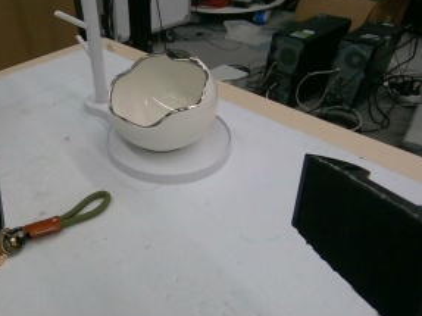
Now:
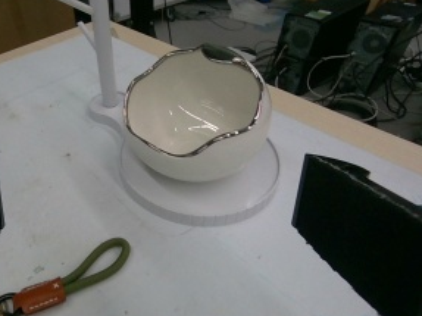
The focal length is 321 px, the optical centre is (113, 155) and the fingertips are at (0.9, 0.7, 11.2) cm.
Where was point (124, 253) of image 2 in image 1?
[106, 201]
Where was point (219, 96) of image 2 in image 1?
[180, 87]
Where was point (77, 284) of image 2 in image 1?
[70, 220]
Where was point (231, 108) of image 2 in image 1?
[190, 96]
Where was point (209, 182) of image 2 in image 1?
[174, 151]
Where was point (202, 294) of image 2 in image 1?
[162, 226]
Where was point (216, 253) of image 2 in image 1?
[176, 201]
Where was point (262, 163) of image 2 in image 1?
[215, 136]
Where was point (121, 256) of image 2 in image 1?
[103, 202]
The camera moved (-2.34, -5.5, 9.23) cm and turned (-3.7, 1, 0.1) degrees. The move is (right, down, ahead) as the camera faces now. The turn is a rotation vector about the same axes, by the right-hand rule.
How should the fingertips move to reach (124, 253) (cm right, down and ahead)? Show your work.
In image 1: (106, 201)
Lens distortion: small
Without the rotation = (106, 201) rotated by (3.7, -1, -0.1) degrees = (101, 180)
Disparity in y = 180 − 253 = -73 px
Pixels from centre = 180 − 155 = 25 px
Depth = (focal length × move down − pixels from centre × move ahead) / disparity = (321 × (-5.5) − 25 × 9.23) / (-73) = (-1765.5 − 230.75) / (-73) = -1996.25 / (-73) = 27.3 cm
Right of the camera = (x − centre x) × depth / focal length = (124 − 113) × 27.3 / 321 = 0.9 cm
Down from the camera = (y − centre y) × depth / focal length = (253 − 155) × 27.3 / 321 = 8.3 cm
From the fingertips = (right, down, depth) − fingertips = (0.9, 8.3, 27.3) − (0.9, 0.7, 11.2) = (0.0, 7.6, 16.1) cm
Would the fingertips close on that exact spot? no
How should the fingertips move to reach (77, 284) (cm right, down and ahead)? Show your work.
In image 1: (70, 220)
Lens distortion: small
Without the rotation = (70, 220) rotated by (3.7, -1, -0.1) degrees = (65, 199)
Disparity in y = 199 − 284 = -85 px
Pixels from centre = 199 − 155 = 44 px
Depth = (focal length × move down − pixels from centre × move ahead) / disparity = (321 × (-5.5) − 44 × 9.23) / (-85) = (-1765.5 − 406.12) / (-85) = -2171.62 / (-85) = 25.5 cm
Right of the camera = (x − centre x) × depth / focal length = (77 − 113) × 25.5 / 321 = -2.9 cm
Down from the camera = (y − centre y) × depth / focal length = (284 − 155) × 25.5 / 321 = 10.2 cm
From the fingertips = (right, down, depth) − fingertips = (-2.9, 10.2, 25.5) − (0.9, 0.7, 11.2) = (-3.8, 9.5, 14.3) cm
Would the fingertips close on that exact spot? no
